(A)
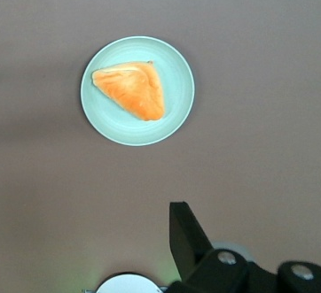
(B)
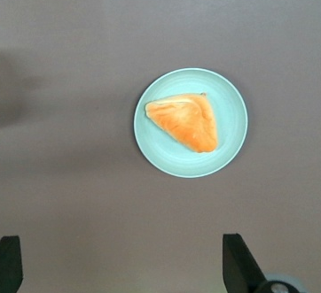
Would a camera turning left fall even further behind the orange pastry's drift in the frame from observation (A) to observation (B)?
yes
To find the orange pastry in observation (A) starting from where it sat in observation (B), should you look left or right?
left
